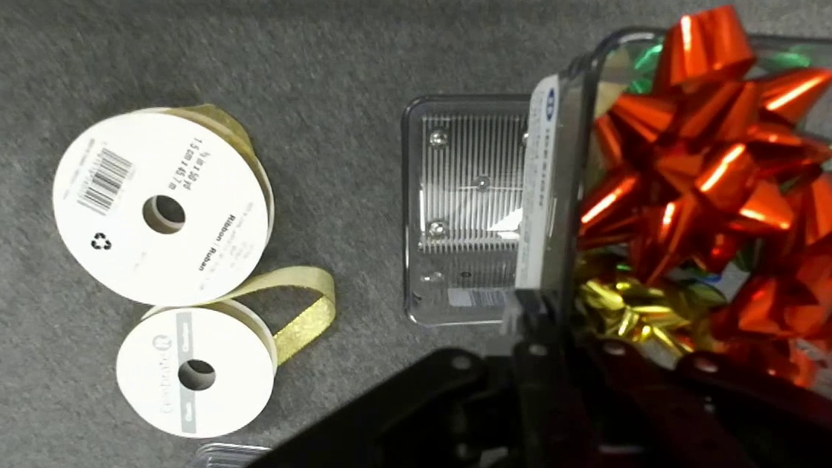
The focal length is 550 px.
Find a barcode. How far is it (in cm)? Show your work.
Position in the image: (111, 170)
Opposite edges: (90, 208), (118, 155)
Apparent size = sqrt((118 - 90)^2 + (208 - 155)^2) = 60 px
Actual size ≈ 3.0 cm
Depth = focal length * actual size / apparent size = 550 * 3.0 / 60 = 27.5 cm
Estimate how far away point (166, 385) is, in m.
0.302
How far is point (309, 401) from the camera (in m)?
0.340
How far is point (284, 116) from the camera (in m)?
0.281
